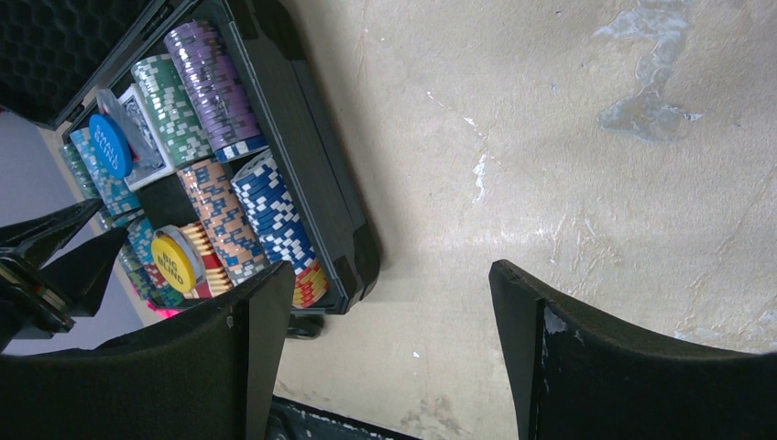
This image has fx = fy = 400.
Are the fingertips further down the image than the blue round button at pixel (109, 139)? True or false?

true

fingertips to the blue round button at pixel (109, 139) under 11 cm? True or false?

false

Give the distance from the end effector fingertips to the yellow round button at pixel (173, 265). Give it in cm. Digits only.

24.4

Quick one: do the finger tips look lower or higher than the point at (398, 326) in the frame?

higher

